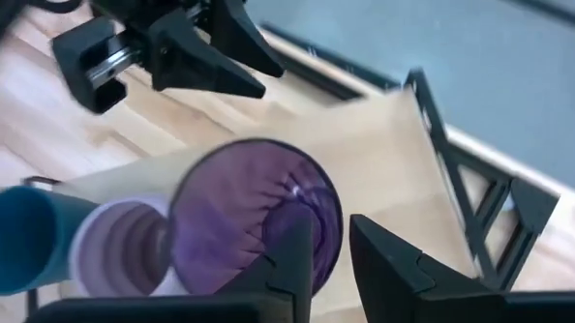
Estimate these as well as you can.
Would tapping the blue cup from the left move it closer to the middle of the image? Answer: yes
If columns are counted from the image's left edge, is the translucent purple tumbler's column number minus the blue cup's negative or positive? Answer: positive
If a lamp at the camera lit two equally pale objects, which would get less light, the blue cup or the translucent purple tumbler? Answer: the blue cup
If the camera may only move in a straight line, which of the translucent purple tumbler or the blue cup is the shorter trip to bump? Answer: the translucent purple tumbler
